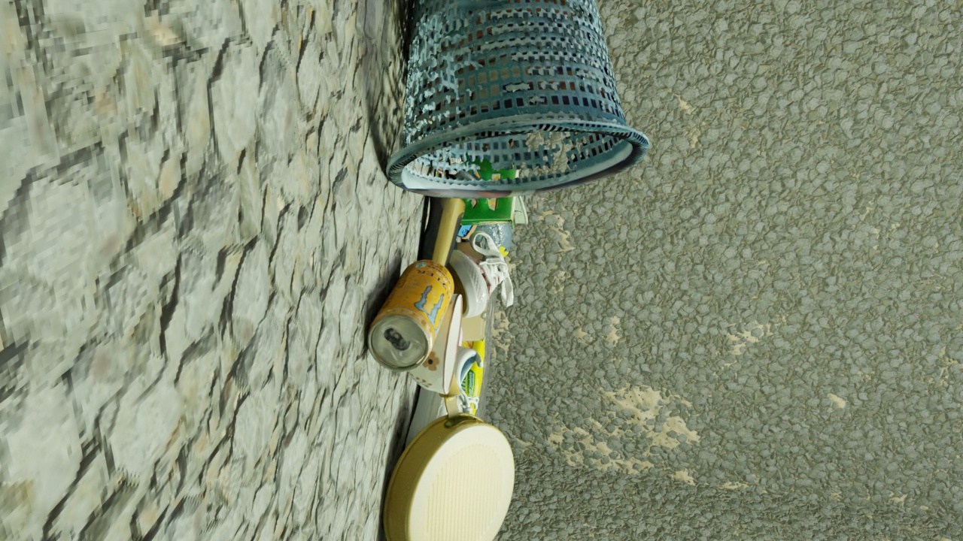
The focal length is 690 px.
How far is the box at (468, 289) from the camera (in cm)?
114.4
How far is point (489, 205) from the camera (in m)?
0.874
